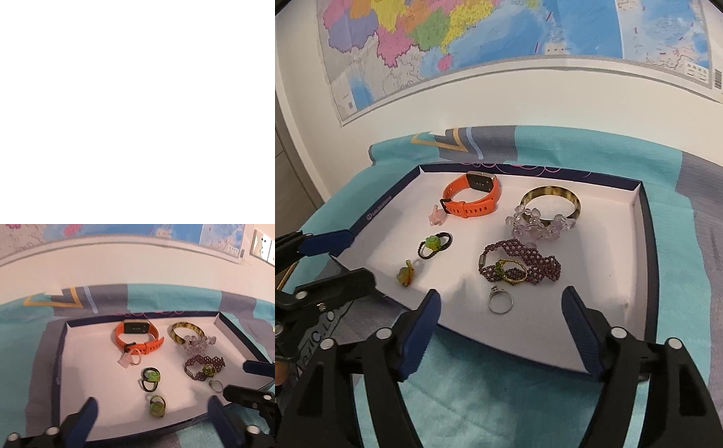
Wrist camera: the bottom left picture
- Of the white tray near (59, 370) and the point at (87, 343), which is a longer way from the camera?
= point at (87, 343)
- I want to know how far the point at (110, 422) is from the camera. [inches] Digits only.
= 5.5
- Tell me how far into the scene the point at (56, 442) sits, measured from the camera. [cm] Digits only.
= 5.9
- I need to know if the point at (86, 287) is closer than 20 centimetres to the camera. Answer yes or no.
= no
